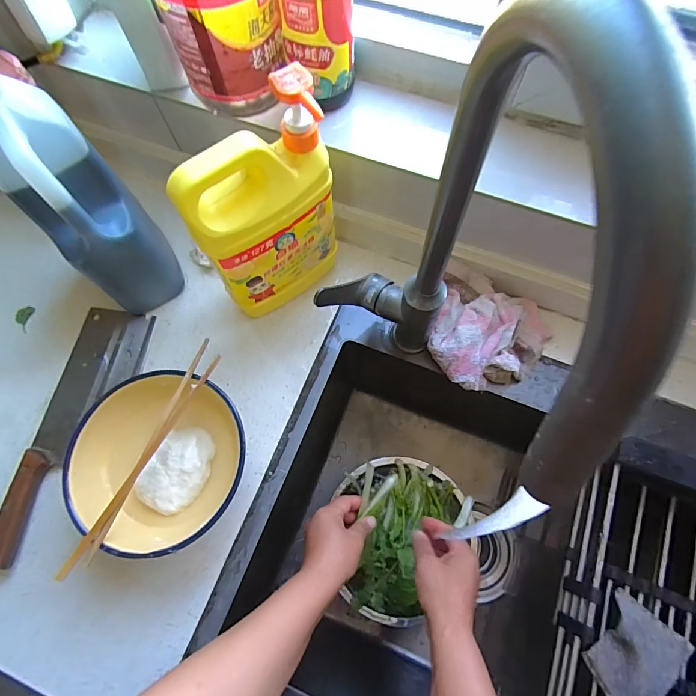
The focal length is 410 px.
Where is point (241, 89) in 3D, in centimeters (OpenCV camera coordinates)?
(-10.8, -26.3, 41.2)

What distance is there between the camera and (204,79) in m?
0.406

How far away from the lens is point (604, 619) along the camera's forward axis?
1.551 ft

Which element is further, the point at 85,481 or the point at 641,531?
the point at 641,531

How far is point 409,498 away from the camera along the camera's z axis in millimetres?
581

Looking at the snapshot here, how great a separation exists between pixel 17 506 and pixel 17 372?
0.158m

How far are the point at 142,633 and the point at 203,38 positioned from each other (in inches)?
22.69

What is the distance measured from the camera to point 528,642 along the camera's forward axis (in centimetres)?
63.9

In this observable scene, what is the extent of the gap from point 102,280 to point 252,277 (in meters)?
0.171

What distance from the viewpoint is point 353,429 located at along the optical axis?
667 mm

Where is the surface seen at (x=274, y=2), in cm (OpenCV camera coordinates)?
(-6.7, -31.6, 37.2)

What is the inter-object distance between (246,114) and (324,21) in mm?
129

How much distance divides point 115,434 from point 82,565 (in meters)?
0.119

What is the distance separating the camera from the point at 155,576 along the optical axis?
42.5 centimetres

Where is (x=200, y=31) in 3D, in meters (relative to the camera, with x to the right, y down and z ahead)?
(-0.132, -0.283, 0.363)

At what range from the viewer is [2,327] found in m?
0.519

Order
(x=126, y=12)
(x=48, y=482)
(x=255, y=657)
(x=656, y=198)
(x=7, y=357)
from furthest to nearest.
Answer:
1. (x=7, y=357)
2. (x=48, y=482)
3. (x=126, y=12)
4. (x=255, y=657)
5. (x=656, y=198)

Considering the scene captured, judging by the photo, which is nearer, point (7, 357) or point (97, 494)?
point (97, 494)

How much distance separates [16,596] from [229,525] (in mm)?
227

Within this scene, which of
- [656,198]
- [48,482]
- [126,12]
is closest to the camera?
[656,198]

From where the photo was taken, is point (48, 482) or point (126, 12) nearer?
point (126, 12)

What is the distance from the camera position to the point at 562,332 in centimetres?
50.7

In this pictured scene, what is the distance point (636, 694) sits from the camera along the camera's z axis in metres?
0.438
